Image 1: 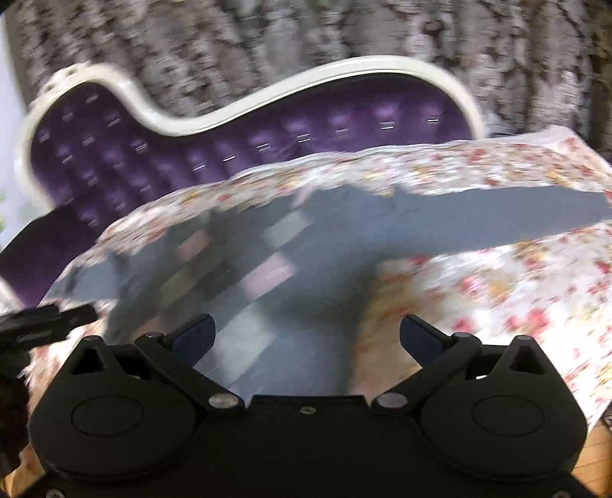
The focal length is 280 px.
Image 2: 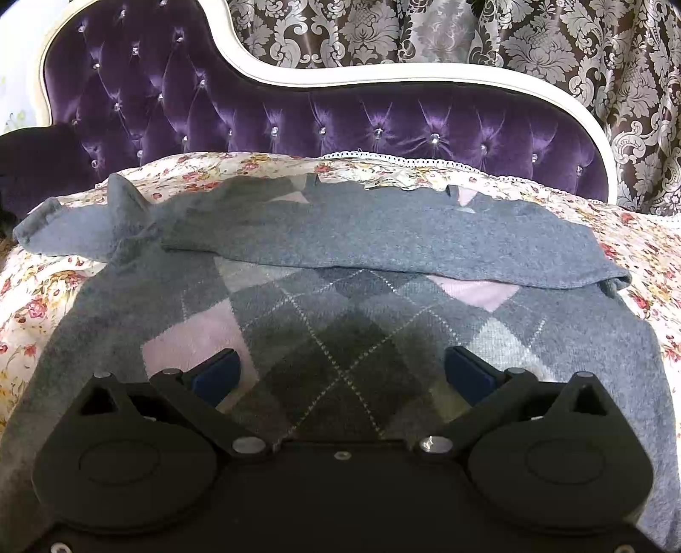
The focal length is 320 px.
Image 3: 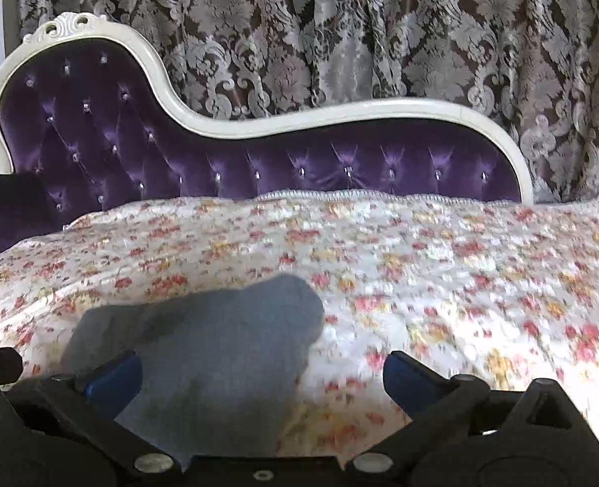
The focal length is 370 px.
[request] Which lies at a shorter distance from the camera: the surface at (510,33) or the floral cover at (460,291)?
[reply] floral cover at (460,291)
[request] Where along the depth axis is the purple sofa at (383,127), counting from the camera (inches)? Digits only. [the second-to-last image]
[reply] 18.4
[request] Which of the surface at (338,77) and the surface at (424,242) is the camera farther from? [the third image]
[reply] surface at (338,77)
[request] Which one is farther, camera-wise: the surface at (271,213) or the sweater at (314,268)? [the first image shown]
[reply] surface at (271,213)
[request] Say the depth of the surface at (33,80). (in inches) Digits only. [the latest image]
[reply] 25.1
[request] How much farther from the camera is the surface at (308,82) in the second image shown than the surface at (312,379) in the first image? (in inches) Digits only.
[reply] 10.7
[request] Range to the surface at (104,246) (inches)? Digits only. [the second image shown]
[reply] 8.4
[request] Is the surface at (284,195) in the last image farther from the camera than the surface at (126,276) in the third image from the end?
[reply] Yes.
